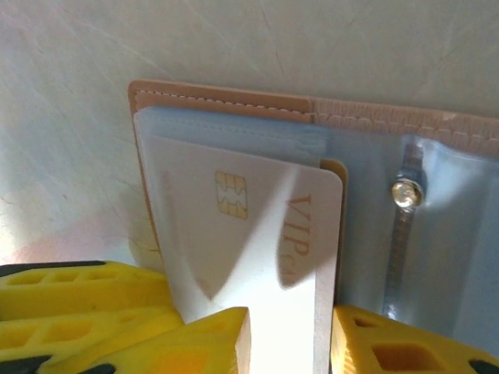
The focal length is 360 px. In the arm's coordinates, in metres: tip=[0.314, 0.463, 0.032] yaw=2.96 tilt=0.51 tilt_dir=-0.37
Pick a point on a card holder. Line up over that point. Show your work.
Card holder: at (474, 266)
Spot straight below the gripper: (291, 322)
Offset right in the picture ≈ 0.039 m
Offset up in the picture ≈ 0.022 m
Picture right, in the arm's axes = (cos(yaw), sin(yaw)) = (cos(2.96), sin(2.96)) = (-0.984, 0.181)
Picture up, in the arm's axes = (-sin(yaw), cos(yaw)) = (-0.181, -0.984)
Move = offset right × picture right + offset up × picture up = 0.039 × (-0.984, 0.181) + 0.022 × (-0.181, -0.984) = (-0.042, -0.015) m
Goal = tip + move = (0.314, 0.463) + (-0.042, -0.015) = (0.272, 0.448) m
Distance to move = √((-0.042)² + (-0.015)²) = 0.045 m
Already lined up (within 0.02 m)? 0.045 ≥ 0.02, so no
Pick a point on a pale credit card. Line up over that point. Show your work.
Pale credit card: at (247, 225)
Spot straight below the gripper: (291, 322)
Offset right in the picture ≈ -0.012 m
Offset up in the picture ≈ 0.026 m
Picture right, in the arm's axes = (cos(yaw), sin(yaw)) = (cos(2.96), sin(2.96)) = (-0.984, 0.181)
Picture up, in the arm's axes = (-sin(yaw), cos(yaw)) = (-0.181, -0.984)
Move = offset right × picture right + offset up × picture up = -0.012 × (-0.984, 0.181) + 0.026 × (-0.181, -0.984) = (0.007, -0.028) m
Goal = tip + move = (0.314, 0.463) + (0.007, -0.028) = (0.321, 0.435) m
Distance to move = √(0.007² + (-0.028)²) = 0.029 m
Already lined up (within 0.02 m)? 0.029 ≥ 0.02, so no
